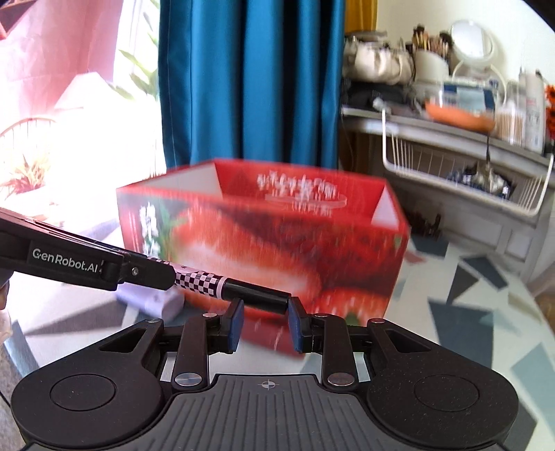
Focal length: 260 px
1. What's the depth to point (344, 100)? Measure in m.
0.457
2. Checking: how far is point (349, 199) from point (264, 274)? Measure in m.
0.226
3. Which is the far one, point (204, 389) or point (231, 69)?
point (231, 69)
